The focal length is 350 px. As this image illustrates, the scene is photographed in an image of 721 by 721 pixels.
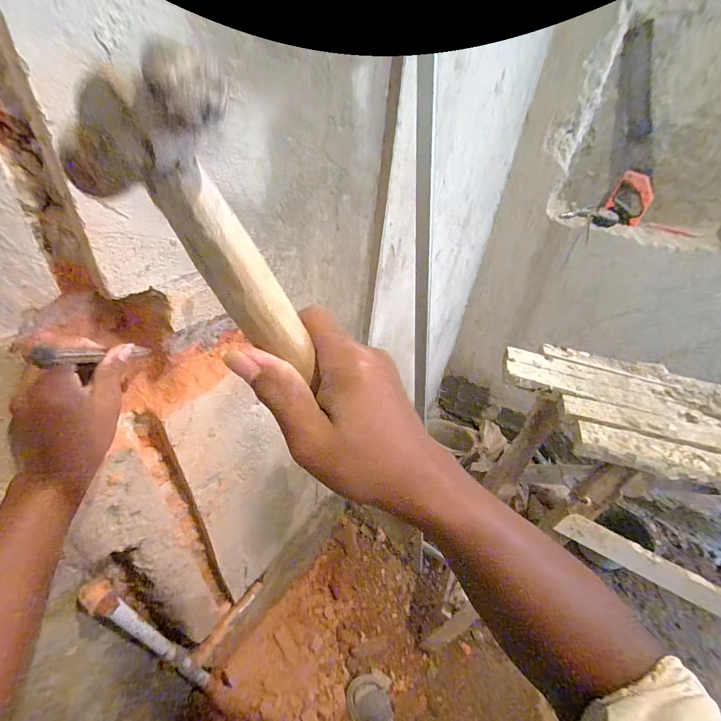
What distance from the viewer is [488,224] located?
4.333 ft

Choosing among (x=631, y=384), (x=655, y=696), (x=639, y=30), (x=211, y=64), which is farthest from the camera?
(x=639, y=30)

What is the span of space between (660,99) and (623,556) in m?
1.253

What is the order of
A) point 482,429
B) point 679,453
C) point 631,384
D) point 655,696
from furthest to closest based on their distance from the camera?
1. point 482,429
2. point 631,384
3. point 679,453
4. point 655,696

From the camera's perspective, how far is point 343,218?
58.6cm

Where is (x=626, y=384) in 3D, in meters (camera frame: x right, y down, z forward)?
(0.603, 0.053, 0.798)

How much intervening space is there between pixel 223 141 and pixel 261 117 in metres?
0.058

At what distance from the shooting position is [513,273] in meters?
1.453

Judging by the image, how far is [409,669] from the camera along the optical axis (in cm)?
111.5

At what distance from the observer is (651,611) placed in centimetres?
121.5

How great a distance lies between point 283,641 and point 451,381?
50.62 inches

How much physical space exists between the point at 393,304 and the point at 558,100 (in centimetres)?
85.1

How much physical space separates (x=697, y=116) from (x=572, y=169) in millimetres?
327

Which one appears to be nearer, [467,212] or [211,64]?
[211,64]

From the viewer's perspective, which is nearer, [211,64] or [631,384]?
[211,64]

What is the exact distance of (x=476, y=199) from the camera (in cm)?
109.7

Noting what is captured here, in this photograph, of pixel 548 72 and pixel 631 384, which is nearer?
pixel 631 384

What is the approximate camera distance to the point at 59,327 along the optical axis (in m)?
0.393

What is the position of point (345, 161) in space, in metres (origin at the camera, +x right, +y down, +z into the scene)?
(-0.022, -0.298, 0.529)

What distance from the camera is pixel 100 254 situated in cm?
31.9

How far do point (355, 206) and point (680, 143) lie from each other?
1146 mm

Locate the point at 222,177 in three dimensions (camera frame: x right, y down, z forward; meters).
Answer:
(-0.147, -0.196, 0.379)

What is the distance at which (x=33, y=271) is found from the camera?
0.284 meters
